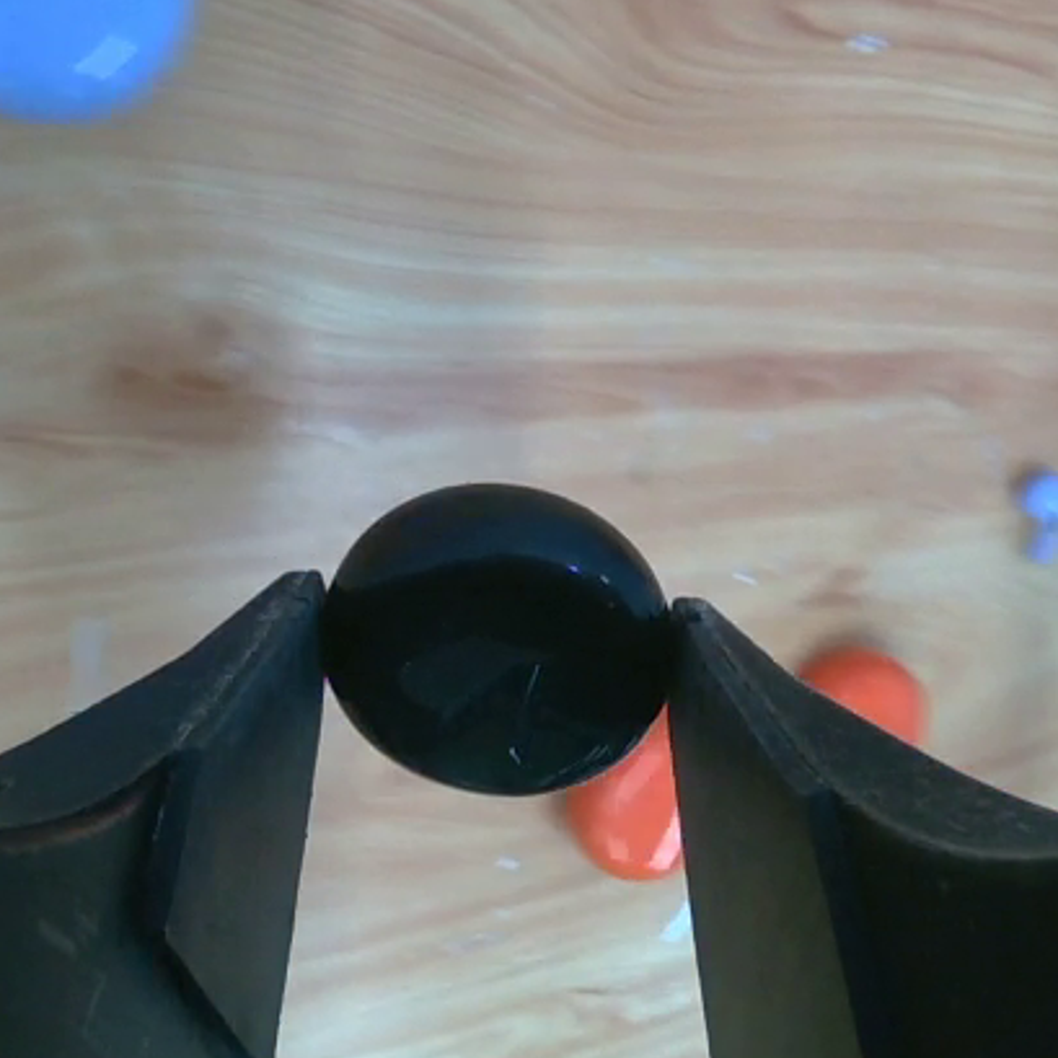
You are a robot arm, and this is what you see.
Q: Could you estimate how far the black disc at 497,637 is from the camera? A rough figure will do. Reply in plain English.
A: The camera is separated from the black disc at 497,637 by 13 cm.
Q: Any idea how wide the black disc at 497,637 is? A rough figure will do. Reply in plain English.
A: A grasp on the black disc at 497,637 requires a jaw opening of about 5 cm.
